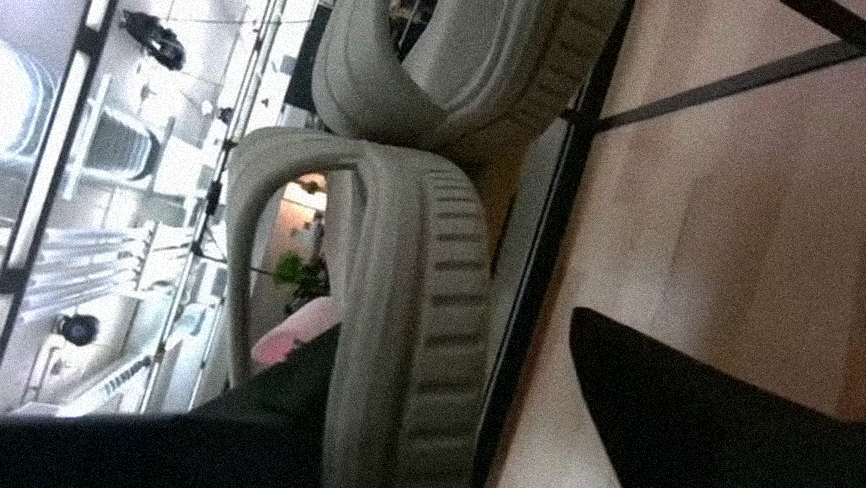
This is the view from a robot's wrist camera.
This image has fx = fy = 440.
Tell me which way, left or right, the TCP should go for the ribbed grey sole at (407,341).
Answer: Looks like left.
